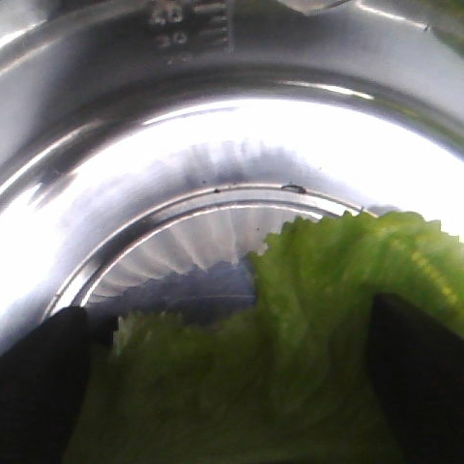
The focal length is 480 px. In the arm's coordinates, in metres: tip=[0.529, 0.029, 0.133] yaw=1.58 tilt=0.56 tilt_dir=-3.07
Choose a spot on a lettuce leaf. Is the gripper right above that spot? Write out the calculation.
Lettuce leaf: pixel (314, 320)
Going straight down, the gripper lands at: (227, 331)
Offset right in the image ≈ 0.021 m
Offset up in the image ≈ 0.004 m
Image right, in the arm's axes = (cos(yaw), sin(yaw)) = (cos(1.58), sin(1.58)) = (-0.009, 1.000)
Image up, in the arm's axes = (-sin(yaw), cos(yaw)) = (-1.000, -0.009)
Move = offset right × image right + offset up × image up = 0.021 × (-0.009, 1.000) + 0.004 × (-1.000, -0.009) = (-0.004, 0.021) m
Target = tip + move = (0.529, 0.029) + (-0.004, 0.021) = (0.525, 0.050) m
Length of the move = √((-0.004)² + 0.021²) = 0.021 m
Lined up (within 0.02 m)? 0.021 ≥ 0.02, so no
